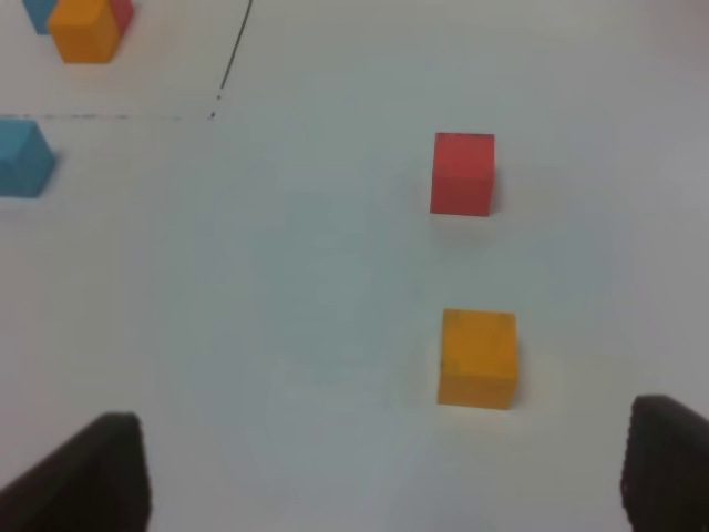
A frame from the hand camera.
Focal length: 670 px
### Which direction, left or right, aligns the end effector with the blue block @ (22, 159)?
left

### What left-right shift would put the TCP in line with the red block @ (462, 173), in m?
0.076 m to the right

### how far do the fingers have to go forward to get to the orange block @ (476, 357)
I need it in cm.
roughly 20.9 cm

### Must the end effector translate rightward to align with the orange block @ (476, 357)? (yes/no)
yes

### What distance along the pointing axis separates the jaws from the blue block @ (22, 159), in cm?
roughly 37.2 cm

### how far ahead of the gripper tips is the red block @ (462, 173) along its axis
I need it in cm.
roughly 32.7 cm

